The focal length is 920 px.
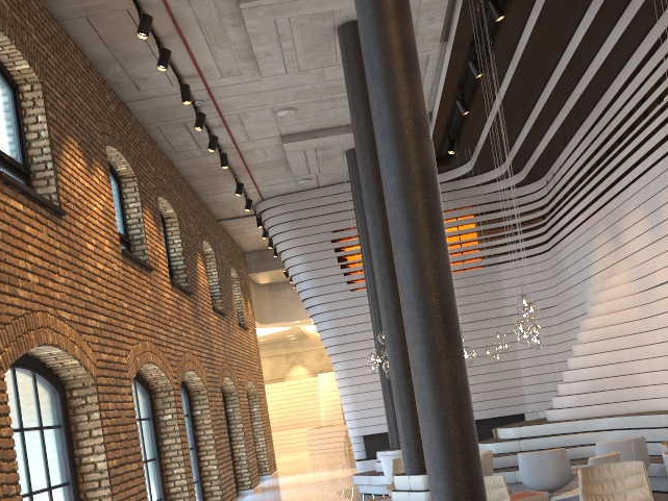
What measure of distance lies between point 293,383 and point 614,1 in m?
28.4

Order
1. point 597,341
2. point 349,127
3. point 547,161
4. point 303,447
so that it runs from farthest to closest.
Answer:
point 303,447 → point 547,161 → point 349,127 → point 597,341

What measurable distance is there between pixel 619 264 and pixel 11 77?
8.52 metres

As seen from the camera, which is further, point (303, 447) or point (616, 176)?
point (303, 447)

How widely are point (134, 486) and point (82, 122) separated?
412 cm

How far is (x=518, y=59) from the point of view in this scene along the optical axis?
12.6 m

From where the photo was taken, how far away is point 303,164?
16.9 metres

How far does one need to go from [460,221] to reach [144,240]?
26.4 ft

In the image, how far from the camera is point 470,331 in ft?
61.0

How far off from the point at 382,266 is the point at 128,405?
3303mm

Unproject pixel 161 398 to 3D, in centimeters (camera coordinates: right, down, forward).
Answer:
(-245, 209, 1286)

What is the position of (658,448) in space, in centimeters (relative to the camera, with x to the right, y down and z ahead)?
(411, 250, 1144)

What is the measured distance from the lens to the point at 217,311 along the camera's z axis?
60.5ft

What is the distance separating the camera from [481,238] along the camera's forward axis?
61.5 ft

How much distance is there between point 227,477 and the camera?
16.2m

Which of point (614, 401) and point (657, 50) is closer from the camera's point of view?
point (657, 50)

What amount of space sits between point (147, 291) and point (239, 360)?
336 inches

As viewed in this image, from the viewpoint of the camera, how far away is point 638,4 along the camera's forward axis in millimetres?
10465

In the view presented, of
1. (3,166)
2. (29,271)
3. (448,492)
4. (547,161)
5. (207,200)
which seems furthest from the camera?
(207,200)

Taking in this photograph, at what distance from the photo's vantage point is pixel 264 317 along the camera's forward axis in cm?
3156

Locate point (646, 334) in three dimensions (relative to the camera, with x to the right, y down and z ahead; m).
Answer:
(4.18, 1.13, 12.28)

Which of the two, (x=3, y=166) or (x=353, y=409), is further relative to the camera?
(x=353, y=409)

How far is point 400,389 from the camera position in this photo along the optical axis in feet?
34.2
